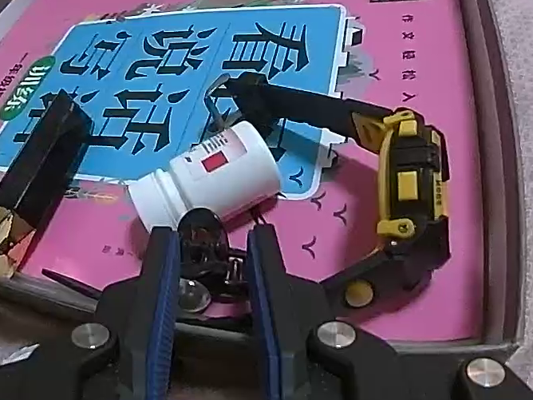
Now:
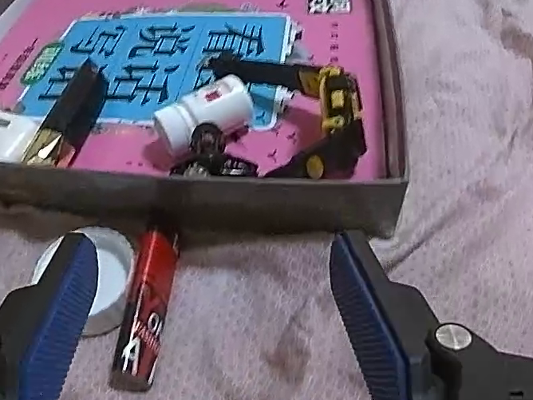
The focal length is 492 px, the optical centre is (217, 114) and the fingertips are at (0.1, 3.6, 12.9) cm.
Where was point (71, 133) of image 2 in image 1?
[30, 207]
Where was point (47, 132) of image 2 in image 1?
out of view
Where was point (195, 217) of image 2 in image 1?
[185, 351]
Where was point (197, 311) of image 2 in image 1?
out of view
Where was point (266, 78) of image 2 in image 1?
[306, 115]
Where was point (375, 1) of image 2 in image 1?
out of view
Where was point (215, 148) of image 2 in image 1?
[210, 255]
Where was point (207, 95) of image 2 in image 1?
[208, 159]
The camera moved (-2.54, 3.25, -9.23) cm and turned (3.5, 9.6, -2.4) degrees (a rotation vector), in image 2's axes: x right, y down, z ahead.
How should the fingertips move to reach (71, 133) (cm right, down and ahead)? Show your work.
Same point in image 1: (30, 207)
Lens distortion: large, but it has little effect on this depth
With the camera's turn undone = (30, 207) rotated by (-3.5, -9.6, 2.4) degrees = (-80, 237)
Disparity in x = -80 - 71 = -151 px
Pixels from centre = -80 - 217 = -297 px
Depth = (focal length · move right - pixels from centre · move ahead) / disparity = (492 · (-2.54) - (-297) · (-9.23)) / (-151) = (-1249.68 - 2741.31) / (-151) = -3990.99 / (-151) = 26.4 cm
Right of the camera ≈ -8.1 cm
Down from the camera ≈ 1.0 cm
Offset = (right, down, depth) - fingertips = (-8.1, 1.0, 26.4) - (0.1, 3.6, 12.9) = (-8.2, -2.6, 13.5) cm
Is that point where the fingertips would close? no
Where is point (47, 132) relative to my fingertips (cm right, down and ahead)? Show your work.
Same point in image 1: out of view, so can't triangulate
Estimated depth ≈ 24.8 cm
Right of the camera ≈ -8.9 cm
Down from the camera ≈ 0.9 cm
Offset = (right, down, depth) - fingertips = (-8.9, 0.9, 24.8) - (0.1, 3.6, 12.9) = (-9.0, -2.7, 11.9) cm
Is that point where the fingertips would close? no
